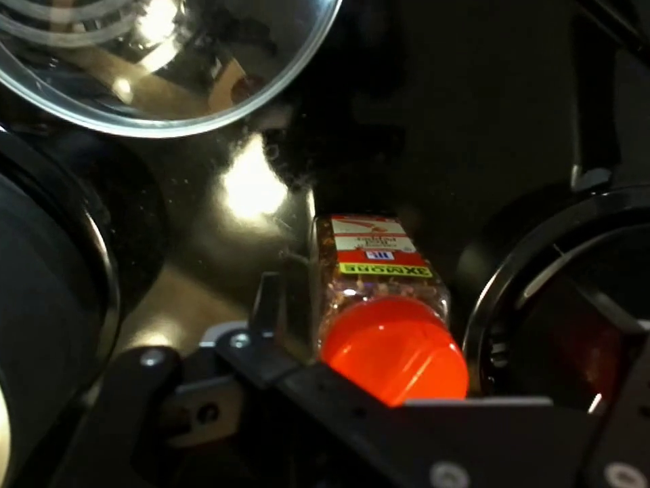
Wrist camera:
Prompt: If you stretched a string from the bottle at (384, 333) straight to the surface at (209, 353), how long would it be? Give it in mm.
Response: 74 millimeters

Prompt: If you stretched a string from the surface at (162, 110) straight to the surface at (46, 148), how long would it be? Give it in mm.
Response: 74 millimeters

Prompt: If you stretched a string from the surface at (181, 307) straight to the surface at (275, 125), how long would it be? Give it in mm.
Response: 136 millimeters

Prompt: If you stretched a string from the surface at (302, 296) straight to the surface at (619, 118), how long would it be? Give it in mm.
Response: 229 millimeters

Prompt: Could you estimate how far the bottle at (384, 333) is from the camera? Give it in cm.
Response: 17.3 centimeters

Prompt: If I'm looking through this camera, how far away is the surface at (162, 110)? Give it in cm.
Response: 29.0 centimeters

